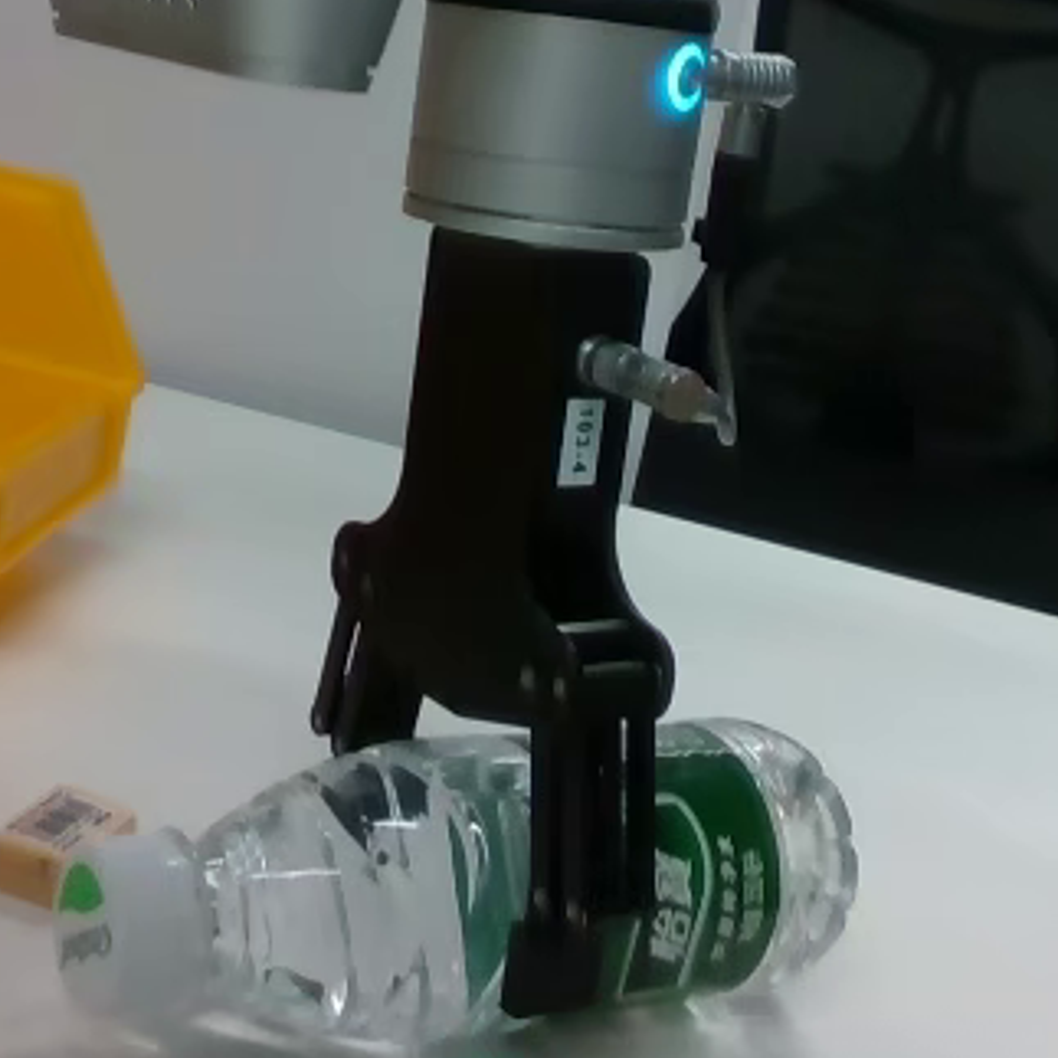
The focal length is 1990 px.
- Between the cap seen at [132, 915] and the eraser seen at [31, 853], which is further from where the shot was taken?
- The eraser
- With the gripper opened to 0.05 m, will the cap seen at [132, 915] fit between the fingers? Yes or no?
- Yes
